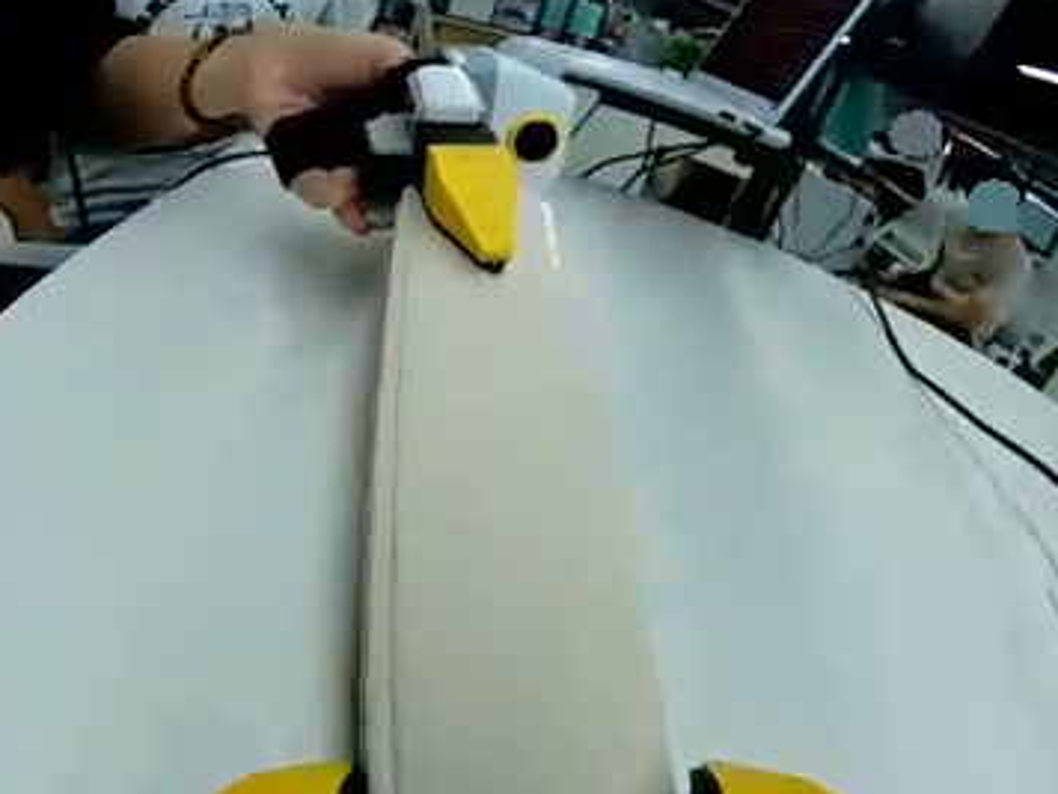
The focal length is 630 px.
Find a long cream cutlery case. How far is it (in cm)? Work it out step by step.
Position in the image: (512, 575)
Endpoints: (365, 602), (637, 583)
Size in pixels = sqrt((637 - 365)**2 + (602 - 583)**2) = 273 px
Actual size ~ 5.5 cm
Depth = focal length * actual size / size in pixels = 630 * 5.5 / 273 = 12.7 cm
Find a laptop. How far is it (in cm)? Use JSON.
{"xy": [797, 25], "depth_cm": 47.1}
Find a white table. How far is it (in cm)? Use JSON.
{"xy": [37, 608], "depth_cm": 12.4}
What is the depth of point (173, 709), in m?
0.122
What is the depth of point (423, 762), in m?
0.098
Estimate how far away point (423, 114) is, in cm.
19.4
